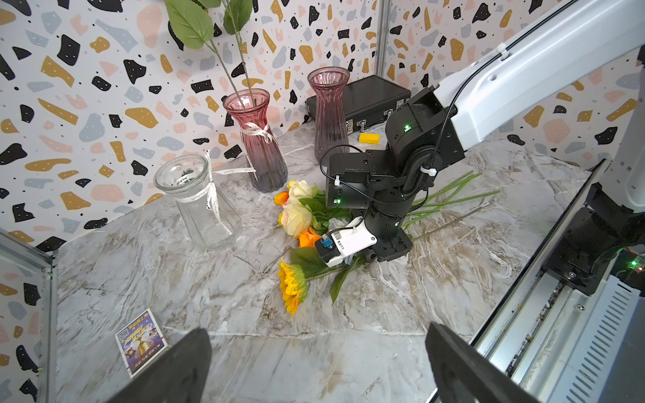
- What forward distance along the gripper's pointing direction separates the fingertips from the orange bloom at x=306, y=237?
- 30.9 centimetres
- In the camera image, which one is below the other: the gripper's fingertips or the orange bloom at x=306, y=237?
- the gripper's fingertips
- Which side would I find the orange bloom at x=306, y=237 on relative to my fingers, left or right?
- left
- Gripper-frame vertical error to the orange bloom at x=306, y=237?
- down 15.6 centimetres
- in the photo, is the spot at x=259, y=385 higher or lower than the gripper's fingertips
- lower
